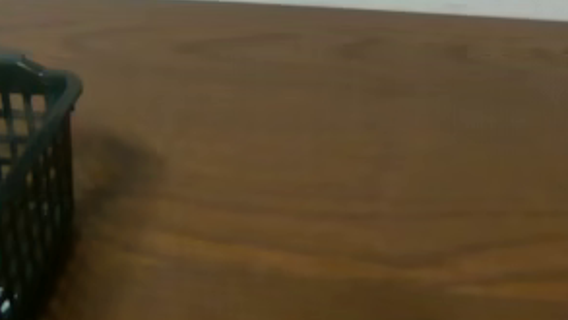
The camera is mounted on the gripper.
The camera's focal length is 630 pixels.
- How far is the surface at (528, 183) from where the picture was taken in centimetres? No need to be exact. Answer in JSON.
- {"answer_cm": 39}
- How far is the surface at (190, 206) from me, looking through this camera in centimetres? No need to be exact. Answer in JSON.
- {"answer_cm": 37}
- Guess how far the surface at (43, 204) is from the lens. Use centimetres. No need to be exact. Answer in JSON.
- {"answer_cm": 30}
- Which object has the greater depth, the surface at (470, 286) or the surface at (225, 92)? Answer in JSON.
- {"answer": "surface at (225, 92)"}
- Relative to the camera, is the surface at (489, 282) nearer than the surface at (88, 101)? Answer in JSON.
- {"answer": true}
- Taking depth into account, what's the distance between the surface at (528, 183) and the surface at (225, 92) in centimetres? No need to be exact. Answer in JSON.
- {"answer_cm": 22}
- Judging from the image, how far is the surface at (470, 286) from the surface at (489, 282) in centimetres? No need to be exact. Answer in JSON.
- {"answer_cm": 1}
